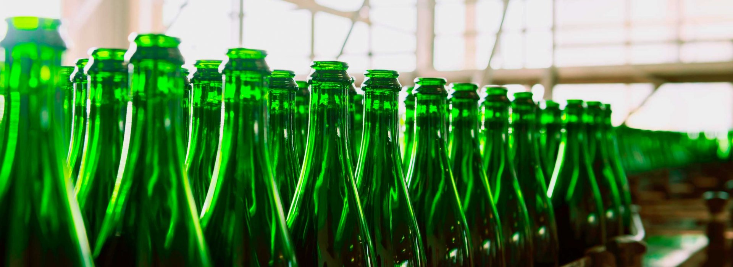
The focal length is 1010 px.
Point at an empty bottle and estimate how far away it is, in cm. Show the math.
Position in the image: (102, 134)
Edges: (90, 243), (110, 48)
Apparent size = √((110 - 90)² + (243 - 48)²) = 196 px
True size ≈ 14.1 cm
Distance = focal length × true size / apparent size = 1010 × 14.1 / 196 = 72.7 cm
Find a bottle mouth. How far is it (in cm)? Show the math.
Position in the image: (33, 23)
Edges: (5, 20), (60, 24)
Apparent size = √((60 - 5)² + (24 - 20)²) = 55 px
True size ≈ 3.1 cm
Distance = focal length × true size / apparent size = 1010 × 3.1 / 55 = 56.9 cm
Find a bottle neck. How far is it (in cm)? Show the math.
Position in the image: (246, 106)
Edges: (239, 70), (258, 152)
Apparent size = √((258 - 239)² + (152 - 70)²) = 84 px
True size ≈ 5.7 cm
Distance = focal length × true size / apparent size = 1010 × 5.7 / 84 = 68.5 cm
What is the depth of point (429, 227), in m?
0.943
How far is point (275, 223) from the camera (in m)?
0.719
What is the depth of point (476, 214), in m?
1.032
